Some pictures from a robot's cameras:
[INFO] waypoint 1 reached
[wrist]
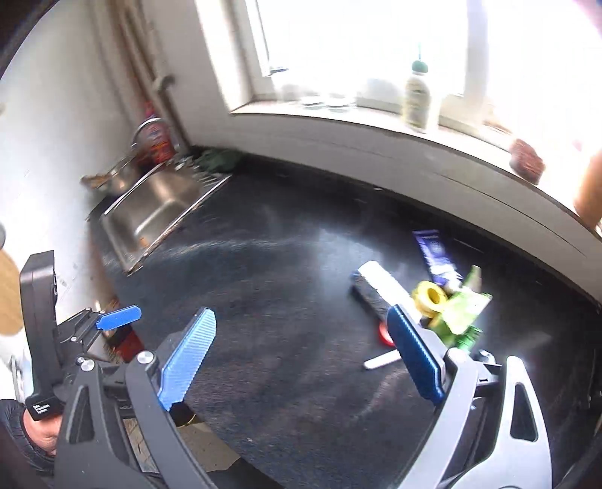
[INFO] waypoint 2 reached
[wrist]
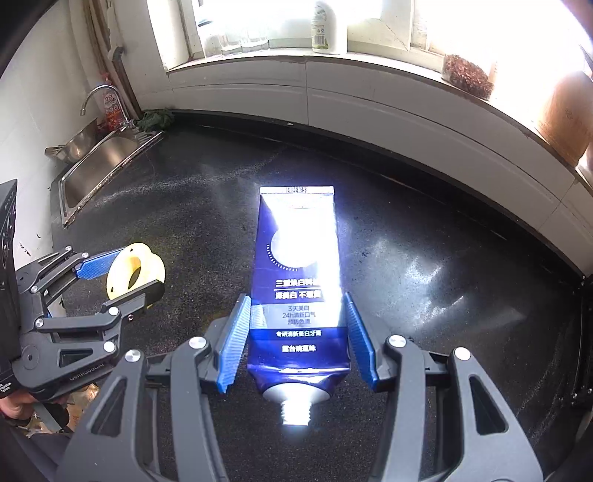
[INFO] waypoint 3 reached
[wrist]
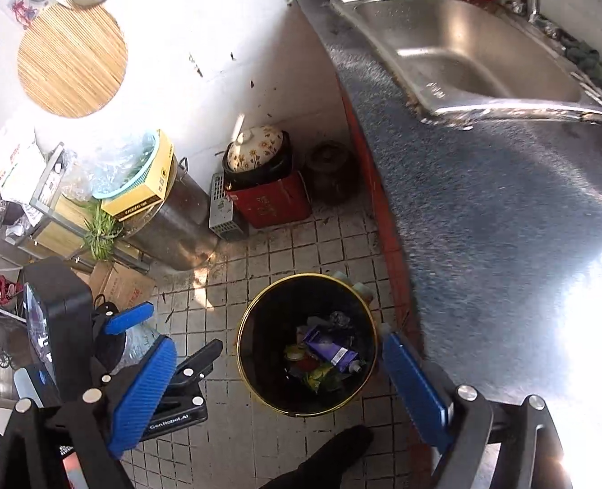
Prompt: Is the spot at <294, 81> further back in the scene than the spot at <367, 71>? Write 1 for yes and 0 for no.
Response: 1

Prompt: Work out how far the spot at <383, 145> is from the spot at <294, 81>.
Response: 795 mm

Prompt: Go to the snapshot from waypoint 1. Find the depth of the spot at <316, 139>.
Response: 450 mm

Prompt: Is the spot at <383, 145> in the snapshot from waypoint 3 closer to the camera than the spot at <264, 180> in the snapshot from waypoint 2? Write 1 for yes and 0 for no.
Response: 1

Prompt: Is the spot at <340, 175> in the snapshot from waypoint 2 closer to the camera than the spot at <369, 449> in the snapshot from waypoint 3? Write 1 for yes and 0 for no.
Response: 1

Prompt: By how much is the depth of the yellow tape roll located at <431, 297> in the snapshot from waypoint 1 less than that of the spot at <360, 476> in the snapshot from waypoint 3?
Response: 346 mm

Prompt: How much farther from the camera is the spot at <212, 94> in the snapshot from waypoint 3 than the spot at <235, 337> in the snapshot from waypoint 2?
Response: 767 mm

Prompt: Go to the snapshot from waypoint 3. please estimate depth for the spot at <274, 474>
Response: 730 mm

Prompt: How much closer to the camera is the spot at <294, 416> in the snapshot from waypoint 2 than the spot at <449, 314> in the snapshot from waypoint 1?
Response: 178 mm

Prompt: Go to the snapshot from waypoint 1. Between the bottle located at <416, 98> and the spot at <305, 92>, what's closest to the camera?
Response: the bottle located at <416, 98>

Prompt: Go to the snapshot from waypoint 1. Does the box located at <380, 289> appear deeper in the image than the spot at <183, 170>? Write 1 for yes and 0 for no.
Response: 0

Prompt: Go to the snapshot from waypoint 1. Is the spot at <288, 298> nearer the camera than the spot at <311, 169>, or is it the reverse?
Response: the spot at <288, 298>

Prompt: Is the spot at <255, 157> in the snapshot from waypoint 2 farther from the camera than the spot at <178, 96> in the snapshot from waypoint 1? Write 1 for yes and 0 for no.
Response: 0

